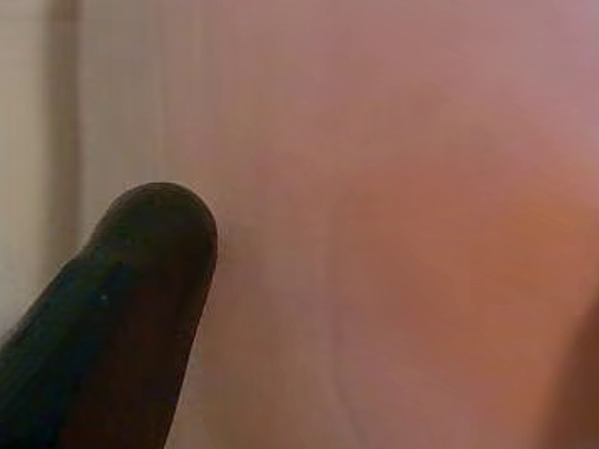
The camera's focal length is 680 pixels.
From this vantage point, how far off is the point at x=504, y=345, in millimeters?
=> The point at x=504, y=345 sits about 91 millimeters away.
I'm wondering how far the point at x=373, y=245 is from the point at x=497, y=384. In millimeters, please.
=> approx 25 millimeters
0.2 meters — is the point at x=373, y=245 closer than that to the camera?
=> Yes
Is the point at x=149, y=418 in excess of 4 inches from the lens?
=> No
